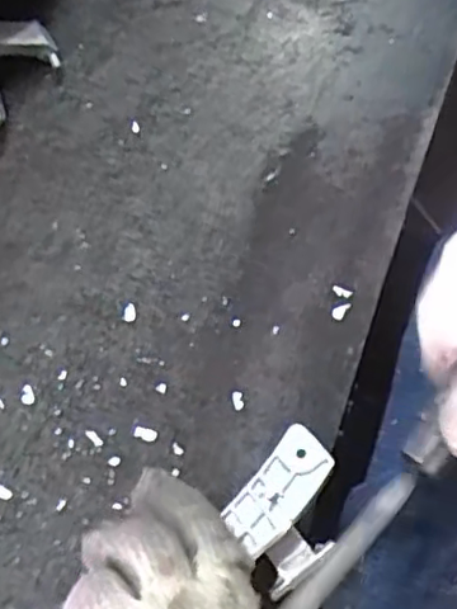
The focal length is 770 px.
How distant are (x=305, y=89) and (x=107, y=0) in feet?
0.427

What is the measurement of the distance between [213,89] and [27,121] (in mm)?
108

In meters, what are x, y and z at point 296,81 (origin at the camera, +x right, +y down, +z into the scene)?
(0.040, -0.129, 0.452)

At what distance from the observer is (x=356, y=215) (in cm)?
42.8

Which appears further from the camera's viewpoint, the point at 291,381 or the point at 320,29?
the point at 320,29

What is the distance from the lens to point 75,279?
1.406ft

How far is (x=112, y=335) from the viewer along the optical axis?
419mm

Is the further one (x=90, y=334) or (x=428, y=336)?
(x=90, y=334)

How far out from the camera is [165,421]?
40.6 centimetres

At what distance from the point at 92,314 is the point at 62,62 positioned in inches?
5.99

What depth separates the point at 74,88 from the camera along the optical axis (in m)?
0.459

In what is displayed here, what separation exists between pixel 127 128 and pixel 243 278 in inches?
4.43

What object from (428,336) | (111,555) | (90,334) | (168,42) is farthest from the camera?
(168,42)

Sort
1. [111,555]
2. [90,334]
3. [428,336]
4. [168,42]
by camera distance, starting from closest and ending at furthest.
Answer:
[111,555] → [428,336] → [90,334] → [168,42]

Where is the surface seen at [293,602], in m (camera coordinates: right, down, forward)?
(0.031, 0.140, 0.360)

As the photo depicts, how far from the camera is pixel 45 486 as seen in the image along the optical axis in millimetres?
398

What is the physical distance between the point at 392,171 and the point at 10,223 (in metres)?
0.214

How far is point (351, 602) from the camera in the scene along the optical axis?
44.8 centimetres

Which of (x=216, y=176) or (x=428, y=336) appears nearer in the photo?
(x=428, y=336)

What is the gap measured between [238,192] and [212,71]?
0.077 metres

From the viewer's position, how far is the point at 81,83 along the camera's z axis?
460 millimetres

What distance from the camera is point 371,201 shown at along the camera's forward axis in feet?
1.410

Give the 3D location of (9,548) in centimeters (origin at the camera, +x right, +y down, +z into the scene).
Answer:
(-10.8, 12.2, 39.0)
